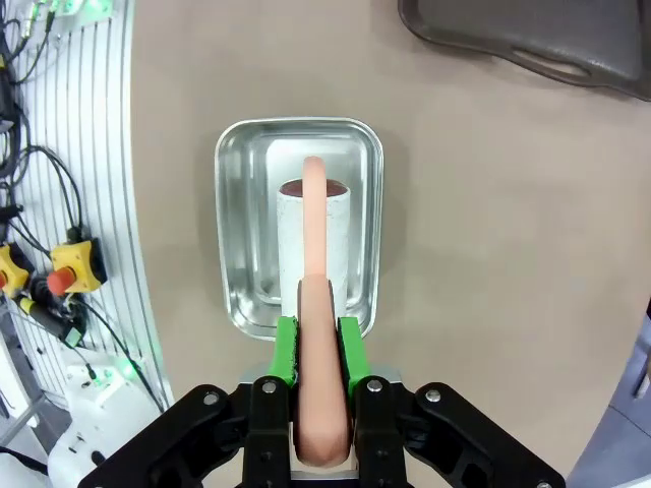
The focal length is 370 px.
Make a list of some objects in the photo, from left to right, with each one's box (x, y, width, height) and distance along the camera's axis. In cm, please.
silver metal tray: [216, 118, 167, 222]; 31.8 cm
white cylinder: [277, 180, 73, 138]; 19.7 cm

